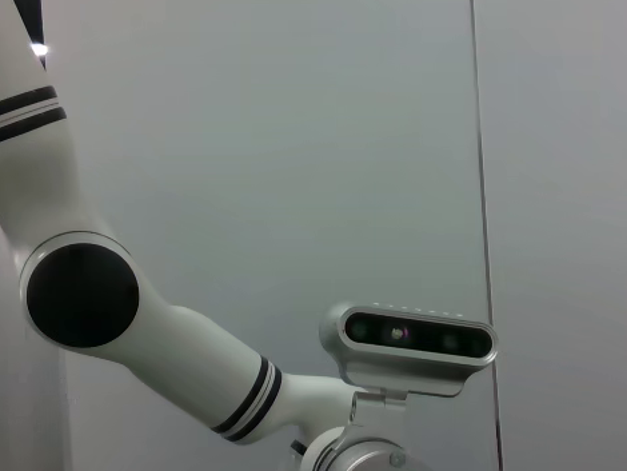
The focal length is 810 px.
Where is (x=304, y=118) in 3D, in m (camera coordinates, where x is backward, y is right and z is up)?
(-0.765, -0.008, 0.111)

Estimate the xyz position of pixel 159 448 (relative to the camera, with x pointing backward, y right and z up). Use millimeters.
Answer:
(-752, -142, -198)

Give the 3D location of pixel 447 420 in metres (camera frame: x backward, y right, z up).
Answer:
(-0.754, 0.126, -0.175)

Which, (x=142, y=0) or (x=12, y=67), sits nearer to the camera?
(x=12, y=67)

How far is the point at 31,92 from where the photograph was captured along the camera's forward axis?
0.451 meters

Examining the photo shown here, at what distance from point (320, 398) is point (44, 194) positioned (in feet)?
0.658

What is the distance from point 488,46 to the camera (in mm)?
772

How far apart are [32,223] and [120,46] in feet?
1.150

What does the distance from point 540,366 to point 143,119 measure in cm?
43.9

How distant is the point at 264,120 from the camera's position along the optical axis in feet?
2.505

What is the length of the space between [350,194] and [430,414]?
0.726ft

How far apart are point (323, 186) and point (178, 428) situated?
26.4 cm

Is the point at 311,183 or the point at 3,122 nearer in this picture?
the point at 3,122

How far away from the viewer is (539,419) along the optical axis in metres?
0.756

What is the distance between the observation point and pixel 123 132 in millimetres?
760

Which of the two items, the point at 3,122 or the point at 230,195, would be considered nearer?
the point at 3,122

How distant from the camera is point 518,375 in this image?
2.486ft

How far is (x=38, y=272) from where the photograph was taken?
44.3 centimetres

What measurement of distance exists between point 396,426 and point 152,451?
0.373 metres

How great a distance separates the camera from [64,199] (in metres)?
0.466

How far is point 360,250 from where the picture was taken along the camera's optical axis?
760mm
